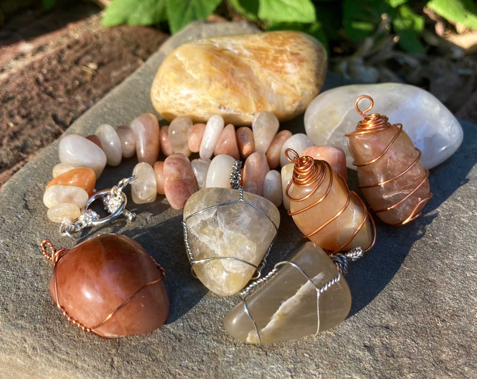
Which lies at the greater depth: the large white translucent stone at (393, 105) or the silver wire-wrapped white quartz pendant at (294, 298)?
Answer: the large white translucent stone
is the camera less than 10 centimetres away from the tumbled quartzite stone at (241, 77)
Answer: no
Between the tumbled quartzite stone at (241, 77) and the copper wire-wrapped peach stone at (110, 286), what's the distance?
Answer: roughly 9.1 centimetres
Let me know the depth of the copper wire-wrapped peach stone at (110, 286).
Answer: roughly 16.9 centimetres
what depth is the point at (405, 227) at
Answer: roughly 19.9 centimetres
